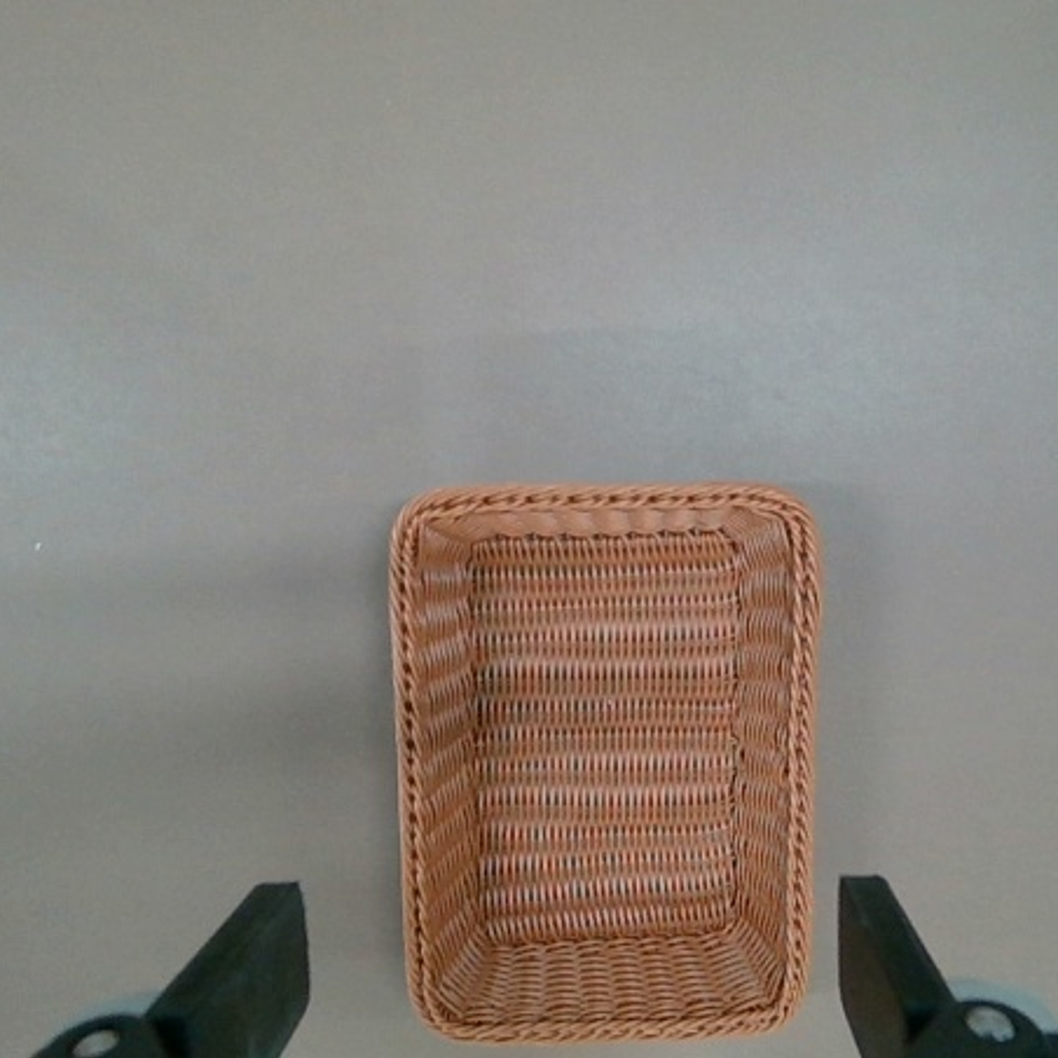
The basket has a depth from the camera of 56.6cm.
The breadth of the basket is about 23.7cm.
